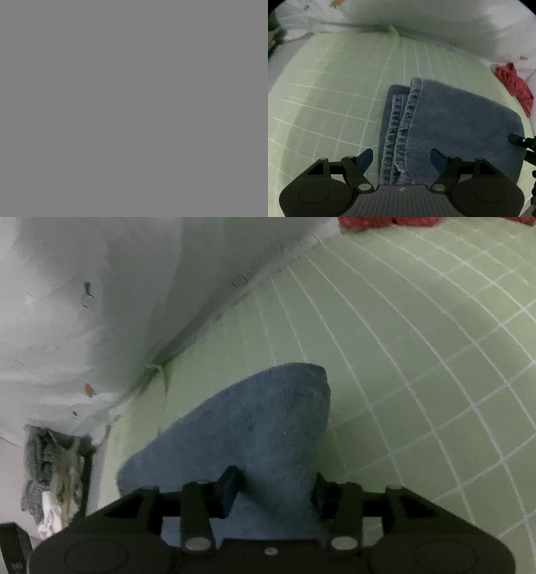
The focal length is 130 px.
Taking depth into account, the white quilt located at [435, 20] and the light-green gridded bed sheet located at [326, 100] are 0.39 m apart.
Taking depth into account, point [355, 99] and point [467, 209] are 0.23 m apart.
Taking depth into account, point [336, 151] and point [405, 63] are 0.26 m apart.
